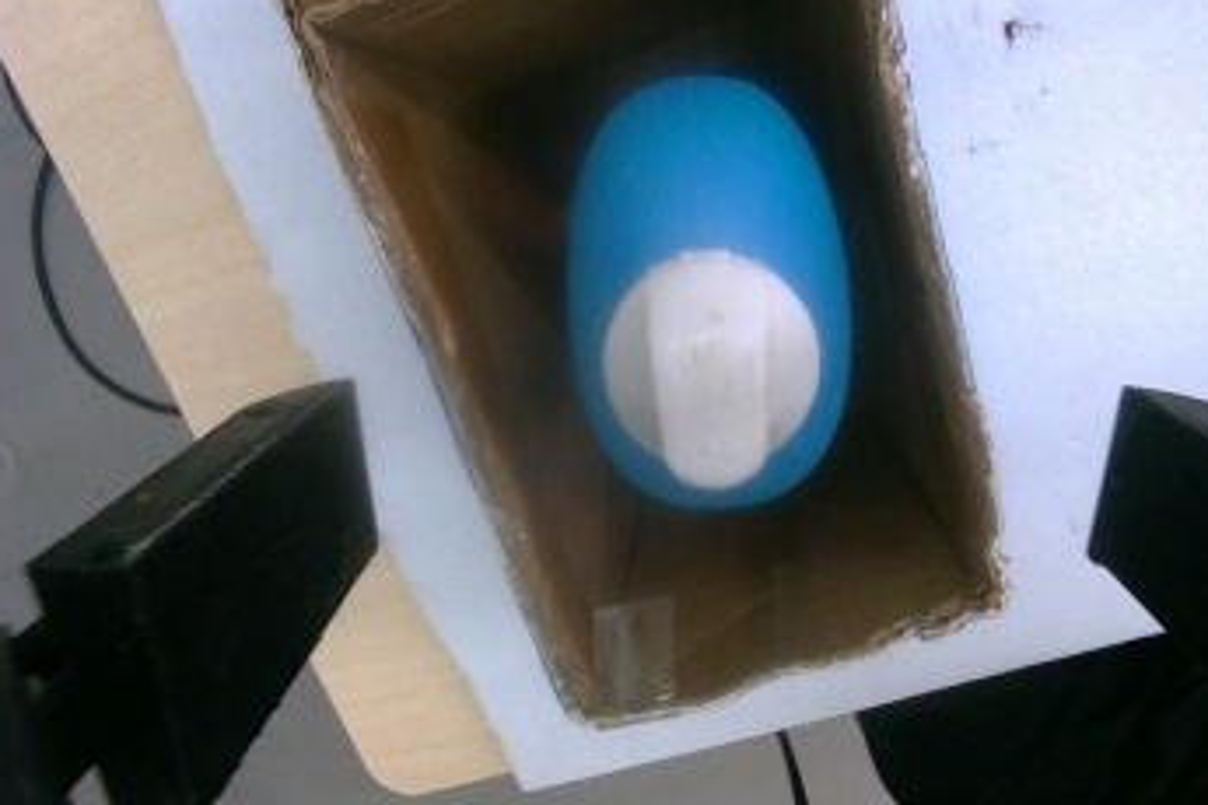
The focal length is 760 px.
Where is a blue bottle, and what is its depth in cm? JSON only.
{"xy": [709, 292], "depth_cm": 10.9}
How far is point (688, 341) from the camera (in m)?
0.107
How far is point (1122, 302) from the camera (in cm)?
29.3
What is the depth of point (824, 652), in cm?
16.1
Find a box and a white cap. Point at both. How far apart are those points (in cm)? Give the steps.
Box: pixel (470, 61), depth: about 19.4 cm
White cap: pixel (712, 341), depth: about 10.6 cm
Gap in the image plane: about 9.5 cm
Depth gap = 19.4 - 10.6 = 8.8 cm
Distance = sqrt(gap in the image plane^2 + depth gap^2) = sqrt(9.5^2 + 8.8^2) = 12.9 cm
